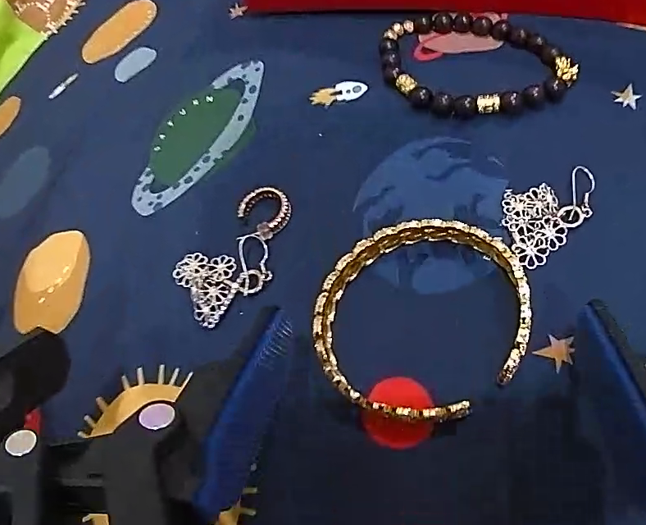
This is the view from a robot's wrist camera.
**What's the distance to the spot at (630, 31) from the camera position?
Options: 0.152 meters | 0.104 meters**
0.152 meters

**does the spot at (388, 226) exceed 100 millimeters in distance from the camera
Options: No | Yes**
Yes

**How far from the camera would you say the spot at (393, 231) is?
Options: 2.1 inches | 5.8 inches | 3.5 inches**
5.8 inches

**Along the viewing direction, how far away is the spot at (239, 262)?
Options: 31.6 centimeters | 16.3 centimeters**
16.3 centimeters

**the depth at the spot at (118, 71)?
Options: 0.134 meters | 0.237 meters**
0.237 meters

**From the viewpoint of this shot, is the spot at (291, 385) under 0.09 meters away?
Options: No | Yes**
No

